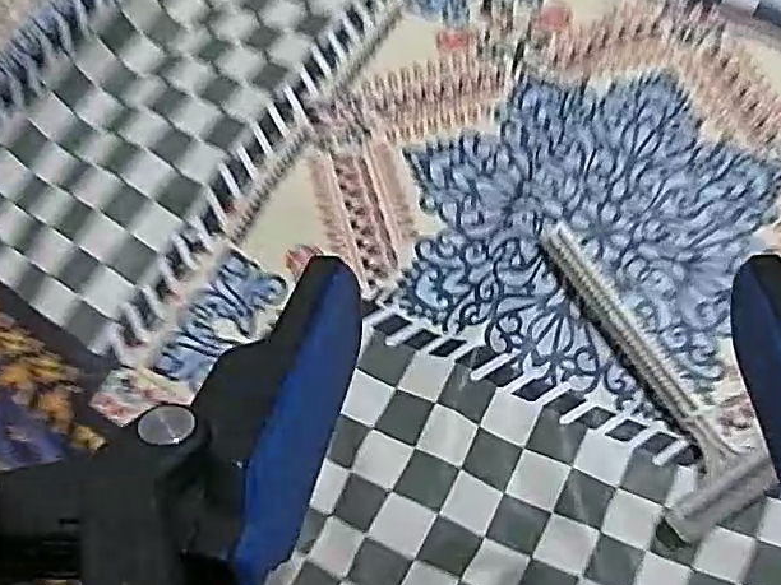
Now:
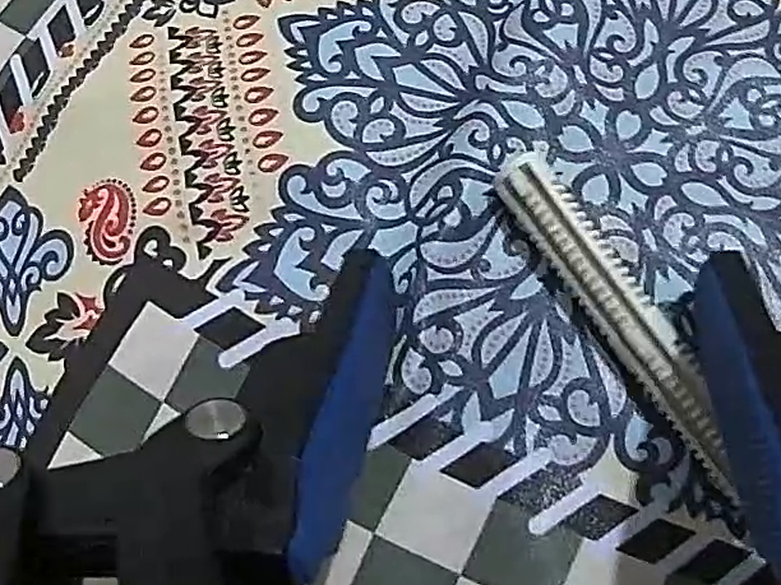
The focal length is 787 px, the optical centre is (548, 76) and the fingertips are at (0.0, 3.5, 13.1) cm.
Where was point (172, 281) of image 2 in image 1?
[355, 301]
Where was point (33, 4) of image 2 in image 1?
[228, 131]
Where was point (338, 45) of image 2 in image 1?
[441, 168]
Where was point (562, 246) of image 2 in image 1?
[578, 275]
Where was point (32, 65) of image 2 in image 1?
[237, 172]
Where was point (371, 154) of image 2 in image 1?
[467, 231]
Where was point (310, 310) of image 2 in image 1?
[437, 312]
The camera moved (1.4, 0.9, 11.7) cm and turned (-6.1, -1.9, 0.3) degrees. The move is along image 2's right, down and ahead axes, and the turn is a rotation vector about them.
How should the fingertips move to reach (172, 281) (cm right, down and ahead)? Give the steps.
In image 1: (355, 301)
Lens distortion: too large to triangulate
Estimated depth ≈ 12.3 cm
Right of the camera ≈ -6.6 cm
Down from the camera ≈ 3.6 cm
From the fingertips = (right, down, depth) − fingertips = (-6.6, 3.6, 12.3) − (0.0, 3.5, 13.1) = (-6.6, 0.1, -0.8) cm
Would the fingertips close on that exact spot? no
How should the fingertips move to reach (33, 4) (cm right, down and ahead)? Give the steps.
In image 1: (228, 131)
Lens distortion: too large to triangulate
Estimated depth ≈ 15.5 cm
Right of the camera ≈ -12.1 cm
Down from the camera ≈ -1.7 cm
From the fingertips = (right, down, depth) − fingertips = (-12.1, -1.7, 15.5) − (0.0, 3.5, 13.1) = (-12.1, -5.2, 2.4) cm
Would the fingertips close on that exact spot? no
